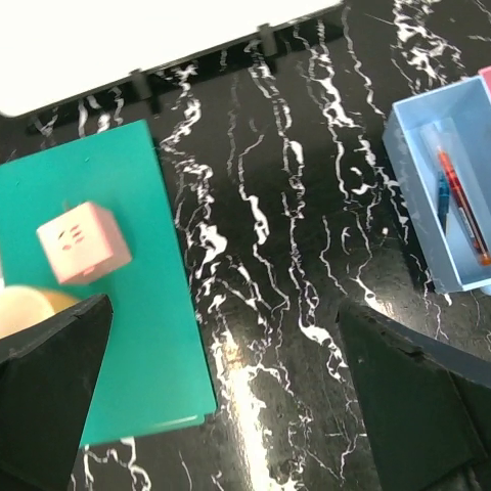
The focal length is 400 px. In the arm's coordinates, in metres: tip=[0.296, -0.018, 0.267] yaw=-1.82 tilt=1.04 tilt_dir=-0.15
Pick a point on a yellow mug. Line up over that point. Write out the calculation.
Yellow mug: at (8, 312)
Going straight down, the gripper lands at: (267, 311)
Gap right in the picture ≈ -0.213 m
Gap up in the picture ≈ -0.006 m
Picture right, in the arm's axes = (cos(yaw), sin(yaw)) = (cos(-1.82), sin(-1.82)) = (-0.247, -0.969)
Picture up, in the arm's axes = (-sin(yaw), cos(yaw)) = (0.969, -0.247)
Move = gap right × picture right + gap up × picture up = -0.213 × (-0.247, -0.969) + (-0.006) × (0.969, -0.247) = (0.047, 0.208) m
Goal = tip + move = (0.296, -0.018) + (0.047, 0.208) = (0.343, 0.190) m
Length of the move = √(0.047² + 0.208²) = 0.213 m
Lined up already (within 0.02 m)? 0.213 ≥ 0.02, so no
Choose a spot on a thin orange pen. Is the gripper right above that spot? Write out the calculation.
Thin orange pen: at (462, 208)
Going straight down, the gripper lands at: (267, 311)
Gap right in the picture ≈ 0.186 m
Gap up in the picture ≈ 0.098 m
Picture right, in the arm's axes = (cos(yaw), sin(yaw)) = (cos(-1.82), sin(-1.82)) = (-0.247, -0.969)
Picture up, in the arm's axes = (-sin(yaw), cos(yaw)) = (0.969, -0.247)
Move = gap right × picture right + gap up × picture up = 0.186 × (-0.247, -0.969) + 0.098 × (0.969, -0.247) = (0.049, -0.204) m
Goal = tip + move = (0.296, -0.018) + (0.049, -0.204) = (0.345, -0.222) m
Length of the move = √(0.049² + (-0.204)²) = 0.210 m
Lined up (within 0.02 m)? 0.210 ≥ 0.02, so no
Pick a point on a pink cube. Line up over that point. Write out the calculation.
Pink cube: at (83, 240)
Going straight down, the gripper lands at: (267, 311)
Gap right in the picture ≈ -0.169 m
Gap up in the picture ≈ 0.062 m
Picture right, in the arm's axes = (cos(yaw), sin(yaw)) = (cos(-1.82), sin(-1.82)) = (-0.247, -0.969)
Picture up, in the arm's axes = (-sin(yaw), cos(yaw)) = (0.969, -0.247)
Move = gap right × picture right + gap up × picture up = -0.169 × (-0.247, -0.969) + 0.062 × (0.969, -0.247) = (0.102, 0.148) m
Goal = tip + move = (0.296, -0.018) + (0.102, 0.148) = (0.398, 0.130) m
Length of the move = √(0.102² + 0.148²) = 0.180 m
Lined up already (within 0.02 m)? 0.180 ≥ 0.02, so no
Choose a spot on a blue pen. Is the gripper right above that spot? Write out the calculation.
Blue pen: at (441, 190)
Going straight down, the gripper lands at: (267, 311)
Gap right in the picture ≈ 0.170 m
Gap up in the picture ≈ 0.116 m
Picture right, in the arm's axes = (cos(yaw), sin(yaw)) = (cos(-1.82), sin(-1.82)) = (-0.247, -0.969)
Picture up, in the arm's axes = (-sin(yaw), cos(yaw)) = (0.969, -0.247)
Move = gap right × picture right + gap up × picture up = 0.170 × (-0.247, -0.969) + 0.116 × (0.969, -0.247) = (0.070, -0.193) m
Goal = tip + move = (0.296, -0.018) + (0.070, -0.193) = (0.366, -0.211) m
Length of the move = √(0.070² + (-0.193)²) = 0.205 m
Lined up (within 0.02 m)? 0.205 ≥ 0.02, so no
